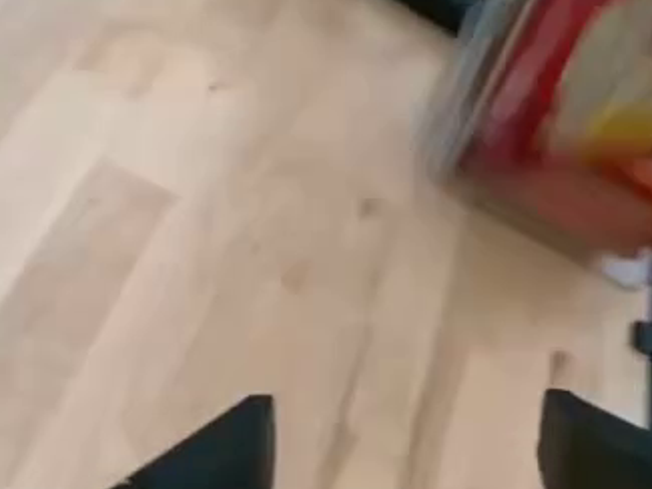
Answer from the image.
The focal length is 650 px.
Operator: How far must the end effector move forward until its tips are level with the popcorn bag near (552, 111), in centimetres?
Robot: Something like 31.1 cm.
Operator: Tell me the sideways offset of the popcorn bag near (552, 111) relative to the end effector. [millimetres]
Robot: 111 mm to the right, approximately.
